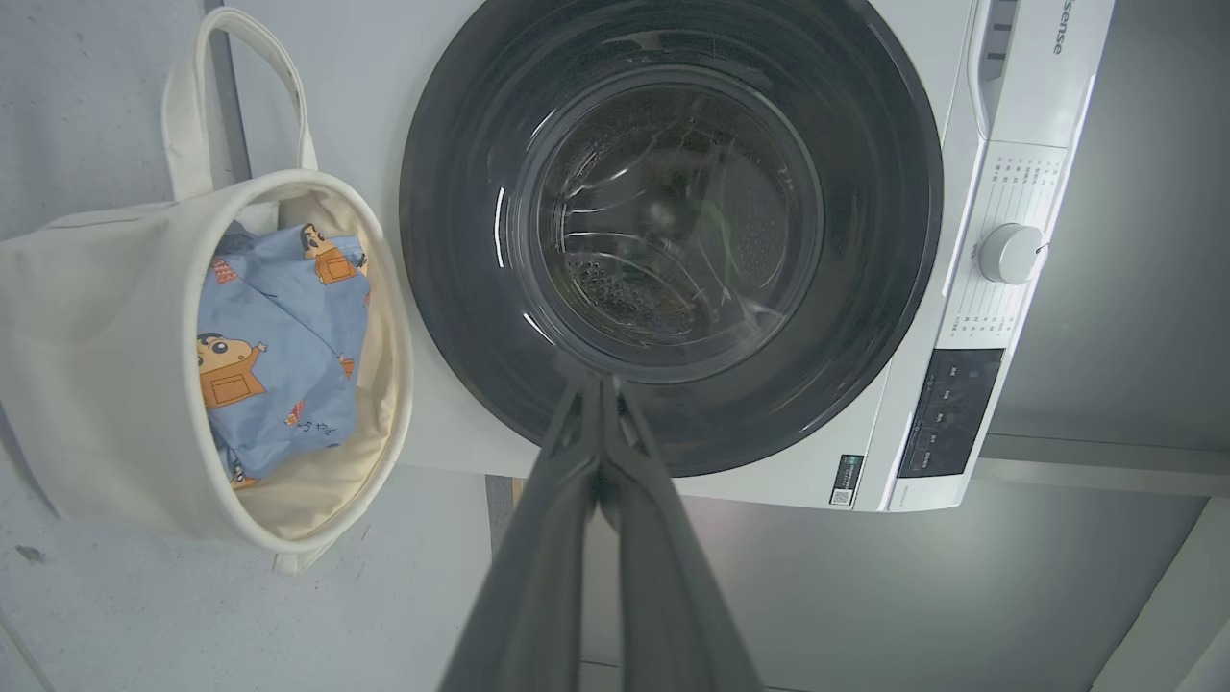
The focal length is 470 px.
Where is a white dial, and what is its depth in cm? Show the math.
Position in the image: (1010, 253)
Opposite edges: (1002, 282), (1014, 223)
Size in the image = √((1014 − 1002)² + (282 − 223)²) = 60 px
Physical size ≈ 5.8 cm
Depth = focal length × physical size ÷ size in the image = 470 × 5.8 ÷ 60 = 45.4 cm
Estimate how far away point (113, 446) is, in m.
0.306
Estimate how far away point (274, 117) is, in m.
0.474
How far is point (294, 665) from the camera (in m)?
0.687
